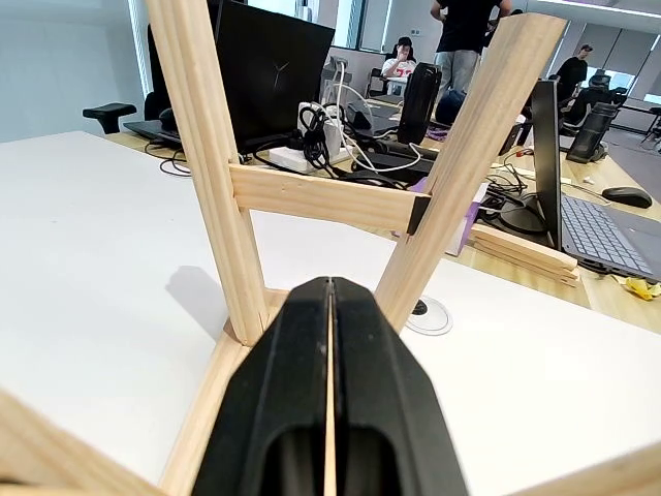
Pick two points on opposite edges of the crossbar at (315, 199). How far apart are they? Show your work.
Real size ≈ 10.2 cm
Edge pixels: (233, 186), (410, 214)
Size in the image = √((410 - 233)² + (214 - 186)²) = 179 px
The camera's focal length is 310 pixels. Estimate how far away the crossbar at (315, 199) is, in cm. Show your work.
Distance from the camera = focal length × real size / size in the image = 310 × 10.2 / 179 = 17.7 cm
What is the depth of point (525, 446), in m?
0.215
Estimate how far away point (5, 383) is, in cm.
20.3
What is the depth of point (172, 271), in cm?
31.5
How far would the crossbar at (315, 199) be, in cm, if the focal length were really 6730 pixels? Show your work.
Distance from the camera = focal length × real size / size in the image = 6730 × 10.2 / 179 = 383.5 cm
